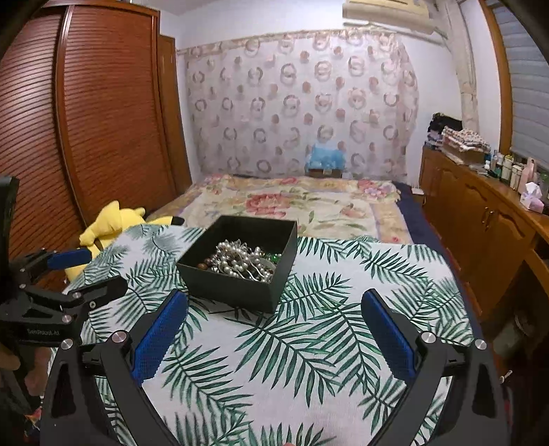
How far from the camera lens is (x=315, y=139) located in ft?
6.390

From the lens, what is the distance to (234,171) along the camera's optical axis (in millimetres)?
2287

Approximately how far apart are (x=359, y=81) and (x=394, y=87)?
13.27 inches

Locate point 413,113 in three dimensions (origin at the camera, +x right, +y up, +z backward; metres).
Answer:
(1.304, 1.043, -1.524)

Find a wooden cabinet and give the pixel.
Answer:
(485, 212)

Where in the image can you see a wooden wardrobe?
(83, 118)

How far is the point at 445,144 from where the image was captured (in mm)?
1245

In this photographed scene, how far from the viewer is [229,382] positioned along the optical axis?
0.549ft

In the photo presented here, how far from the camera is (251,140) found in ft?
6.780

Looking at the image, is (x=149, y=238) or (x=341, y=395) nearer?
(x=341, y=395)

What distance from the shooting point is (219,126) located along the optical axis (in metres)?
2.054

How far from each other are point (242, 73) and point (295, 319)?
2.207 metres

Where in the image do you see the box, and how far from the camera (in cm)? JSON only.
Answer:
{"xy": [233, 286], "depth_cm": 23.1}

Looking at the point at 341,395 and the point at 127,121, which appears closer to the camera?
the point at 341,395

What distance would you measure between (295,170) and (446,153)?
4.807ft

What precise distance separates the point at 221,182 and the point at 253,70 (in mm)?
1223

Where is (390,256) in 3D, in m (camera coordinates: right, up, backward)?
(0.186, -0.053, -0.306)

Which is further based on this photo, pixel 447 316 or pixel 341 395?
pixel 447 316

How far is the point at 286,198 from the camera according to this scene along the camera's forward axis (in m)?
1.230

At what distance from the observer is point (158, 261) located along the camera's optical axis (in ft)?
1.134
